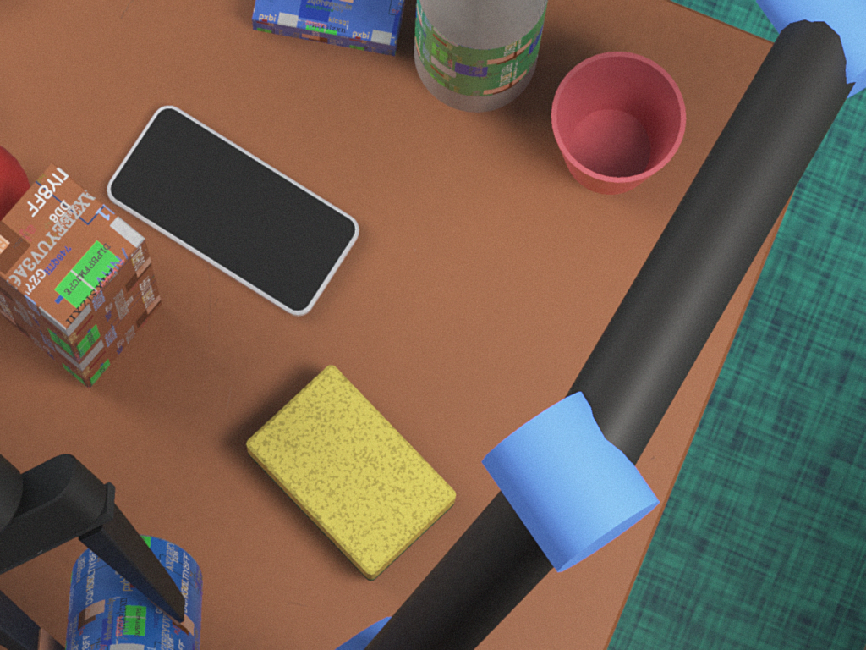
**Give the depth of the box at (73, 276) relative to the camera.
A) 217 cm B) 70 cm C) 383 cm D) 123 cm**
A

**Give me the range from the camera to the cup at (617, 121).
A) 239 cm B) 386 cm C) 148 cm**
A

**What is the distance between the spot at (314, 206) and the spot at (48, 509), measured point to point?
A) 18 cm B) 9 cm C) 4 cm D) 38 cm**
D

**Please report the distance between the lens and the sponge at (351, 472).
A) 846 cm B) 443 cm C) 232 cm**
C

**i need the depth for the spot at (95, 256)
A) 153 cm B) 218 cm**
B

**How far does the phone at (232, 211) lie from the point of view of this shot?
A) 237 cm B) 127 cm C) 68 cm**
A

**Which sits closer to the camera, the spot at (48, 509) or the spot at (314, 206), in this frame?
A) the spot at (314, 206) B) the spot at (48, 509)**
B

